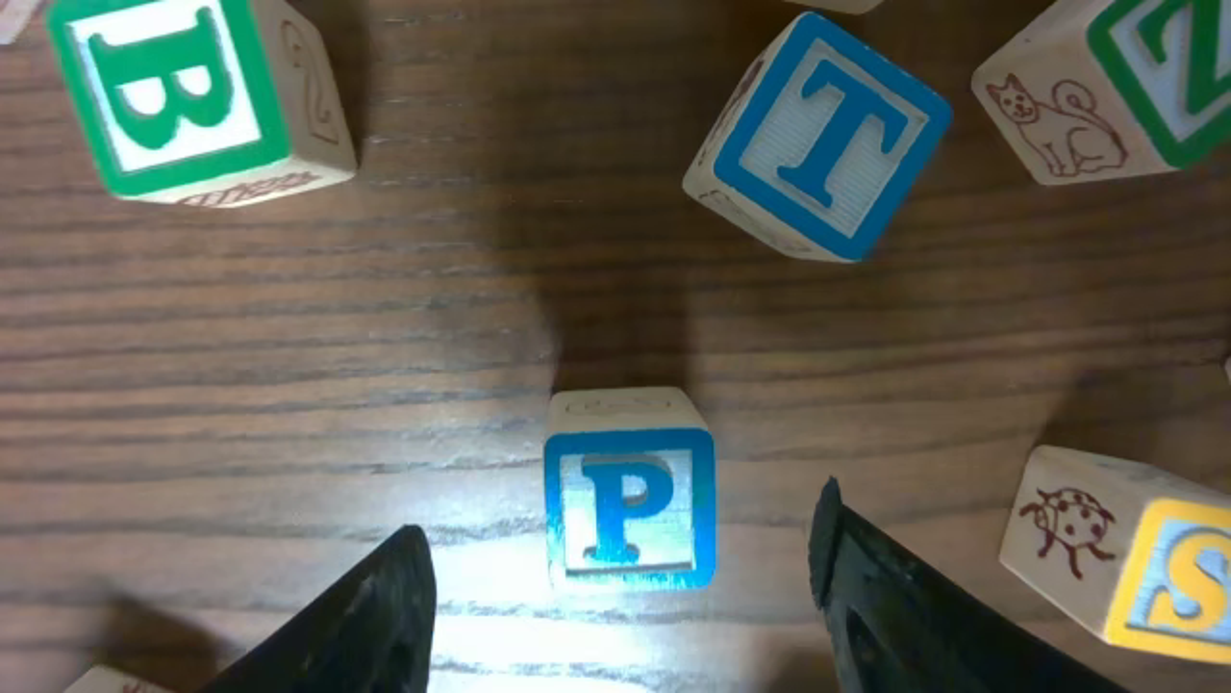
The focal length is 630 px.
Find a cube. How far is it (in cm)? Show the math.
Location: (629, 441)
Edges: (547, 492), (714, 486)
Size in pixels = √((714 - 547)² + (492 - 486)²) = 167 px
Actual size ≈ 2.9 cm
Depth = focal length · actual size / size in pixels = 630 · 2.9 / 167 = 10.9 cm
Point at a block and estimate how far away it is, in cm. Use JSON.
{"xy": [1118, 536], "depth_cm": 11.6}
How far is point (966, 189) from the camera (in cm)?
13.2
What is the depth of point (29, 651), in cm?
13.9
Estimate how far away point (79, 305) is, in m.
0.128
